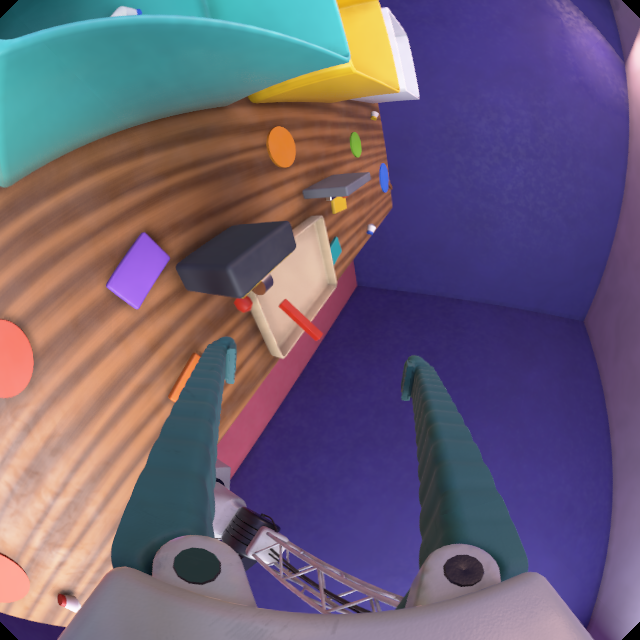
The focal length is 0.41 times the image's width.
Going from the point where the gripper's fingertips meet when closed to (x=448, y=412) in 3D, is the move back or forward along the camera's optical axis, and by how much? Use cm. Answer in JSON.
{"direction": "back", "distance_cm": 16.2}

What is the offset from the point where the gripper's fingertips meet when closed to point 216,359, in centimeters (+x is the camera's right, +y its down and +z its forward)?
(-8.7, -2.1, -8.9)

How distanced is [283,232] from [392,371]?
6.149 ft

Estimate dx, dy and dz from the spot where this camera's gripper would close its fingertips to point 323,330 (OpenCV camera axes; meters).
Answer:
(0.033, 0.044, 2.180)

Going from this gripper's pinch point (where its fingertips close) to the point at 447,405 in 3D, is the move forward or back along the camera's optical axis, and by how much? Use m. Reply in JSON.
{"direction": "back", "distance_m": 0.150}

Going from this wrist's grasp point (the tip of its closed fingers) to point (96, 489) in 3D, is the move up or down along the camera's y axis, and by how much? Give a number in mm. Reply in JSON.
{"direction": "down", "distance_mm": 203}

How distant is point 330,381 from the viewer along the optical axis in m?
2.098

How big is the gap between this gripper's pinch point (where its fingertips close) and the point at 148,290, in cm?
25.3

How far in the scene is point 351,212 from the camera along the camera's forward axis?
87.2 centimetres

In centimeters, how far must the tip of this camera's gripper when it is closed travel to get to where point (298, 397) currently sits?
183.5

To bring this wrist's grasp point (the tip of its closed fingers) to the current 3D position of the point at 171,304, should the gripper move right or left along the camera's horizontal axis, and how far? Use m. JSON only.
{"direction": "left", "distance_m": 0.225}

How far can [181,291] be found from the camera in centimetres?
37.1

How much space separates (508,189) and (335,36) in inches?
85.25

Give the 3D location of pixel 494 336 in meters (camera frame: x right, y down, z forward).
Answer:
(1.579, 0.149, 2.038)

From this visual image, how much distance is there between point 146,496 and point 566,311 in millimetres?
3172

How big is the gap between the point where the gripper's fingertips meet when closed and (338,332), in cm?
223.1

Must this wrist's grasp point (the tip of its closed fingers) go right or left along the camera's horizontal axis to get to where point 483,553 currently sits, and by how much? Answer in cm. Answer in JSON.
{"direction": "right", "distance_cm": 3.6}

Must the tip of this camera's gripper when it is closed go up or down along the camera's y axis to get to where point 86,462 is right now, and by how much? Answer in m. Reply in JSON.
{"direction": "down", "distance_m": 0.149}

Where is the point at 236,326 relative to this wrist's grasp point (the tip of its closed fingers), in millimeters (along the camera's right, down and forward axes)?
(-160, -41, 194)

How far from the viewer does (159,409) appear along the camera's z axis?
0.354 meters
